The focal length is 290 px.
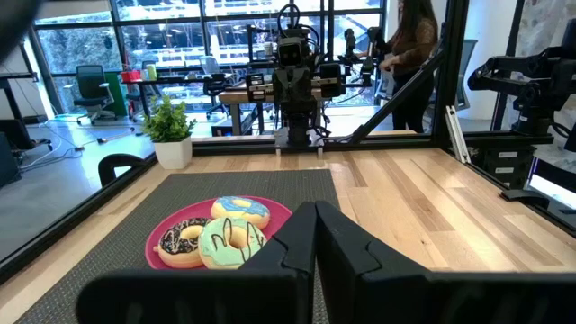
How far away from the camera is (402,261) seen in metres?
0.06

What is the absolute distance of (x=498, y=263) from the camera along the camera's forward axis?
13.49 inches

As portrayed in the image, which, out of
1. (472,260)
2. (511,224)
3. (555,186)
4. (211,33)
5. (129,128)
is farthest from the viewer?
(129,128)

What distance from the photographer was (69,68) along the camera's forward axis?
406.8cm

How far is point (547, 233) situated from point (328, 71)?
433 mm

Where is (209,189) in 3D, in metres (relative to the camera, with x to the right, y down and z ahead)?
(-0.158, 0.048, 0.569)

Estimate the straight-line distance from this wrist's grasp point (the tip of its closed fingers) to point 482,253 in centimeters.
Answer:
35.1

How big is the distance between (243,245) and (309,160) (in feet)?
1.32

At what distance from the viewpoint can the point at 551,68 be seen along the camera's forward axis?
0.71 metres

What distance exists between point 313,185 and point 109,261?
0.35 m

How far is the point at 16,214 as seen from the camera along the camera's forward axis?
7.706ft

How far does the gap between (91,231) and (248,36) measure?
3612 millimetres

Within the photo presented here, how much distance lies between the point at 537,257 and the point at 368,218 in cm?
20.7

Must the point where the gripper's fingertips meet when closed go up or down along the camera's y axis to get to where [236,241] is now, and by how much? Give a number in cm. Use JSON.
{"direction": "down", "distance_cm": 6.8}

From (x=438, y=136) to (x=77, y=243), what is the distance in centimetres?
78.5

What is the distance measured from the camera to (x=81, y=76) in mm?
4044

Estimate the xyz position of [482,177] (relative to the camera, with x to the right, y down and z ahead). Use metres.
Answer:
(0.380, 0.025, 0.571)

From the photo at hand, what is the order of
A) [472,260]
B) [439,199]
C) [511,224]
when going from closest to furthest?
[472,260], [511,224], [439,199]

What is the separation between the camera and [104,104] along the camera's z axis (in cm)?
426.1

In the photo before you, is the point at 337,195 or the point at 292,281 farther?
the point at 337,195

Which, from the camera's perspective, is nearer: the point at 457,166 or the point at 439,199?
the point at 439,199

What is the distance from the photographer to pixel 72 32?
391.2cm

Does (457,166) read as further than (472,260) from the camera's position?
Yes

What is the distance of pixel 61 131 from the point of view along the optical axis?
434.3 centimetres

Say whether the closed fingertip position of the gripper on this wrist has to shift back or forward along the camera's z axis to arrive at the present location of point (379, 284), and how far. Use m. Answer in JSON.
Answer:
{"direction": "back", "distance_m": 0.060}

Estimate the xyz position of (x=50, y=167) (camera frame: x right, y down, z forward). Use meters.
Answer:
(-2.772, 0.033, 3.340)

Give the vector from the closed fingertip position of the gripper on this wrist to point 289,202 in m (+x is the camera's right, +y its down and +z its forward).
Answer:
(-0.012, 0.046, 0.394)
